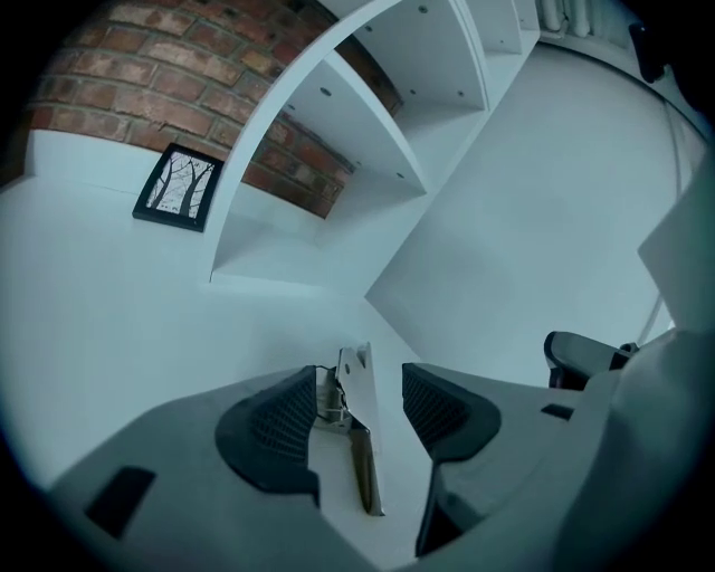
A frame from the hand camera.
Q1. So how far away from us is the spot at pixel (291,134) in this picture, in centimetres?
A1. 30.9 centimetres

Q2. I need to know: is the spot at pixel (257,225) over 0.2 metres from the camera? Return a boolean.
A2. True

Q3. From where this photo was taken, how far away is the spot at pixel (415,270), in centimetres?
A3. 60.8 centimetres

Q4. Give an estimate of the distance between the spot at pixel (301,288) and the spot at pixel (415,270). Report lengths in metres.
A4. 0.475 metres

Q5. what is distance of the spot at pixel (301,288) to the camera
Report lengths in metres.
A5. 0.239 metres

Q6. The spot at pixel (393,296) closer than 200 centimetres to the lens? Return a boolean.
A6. True

